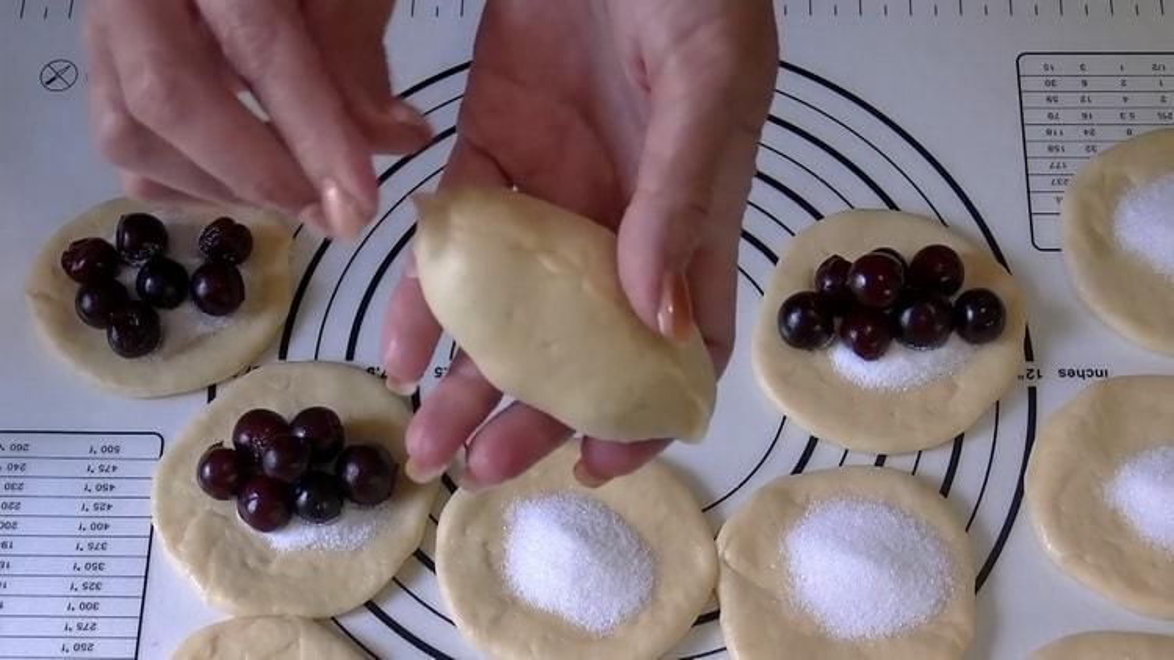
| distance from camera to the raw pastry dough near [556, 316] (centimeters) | 55.2 |
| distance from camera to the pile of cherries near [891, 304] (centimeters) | 70.6 |
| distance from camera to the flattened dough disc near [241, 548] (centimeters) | 68.5 |
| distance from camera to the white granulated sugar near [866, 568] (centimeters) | 67.4 |
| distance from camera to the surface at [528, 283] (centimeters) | 55.2 |
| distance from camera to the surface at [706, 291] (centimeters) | 59.1 |
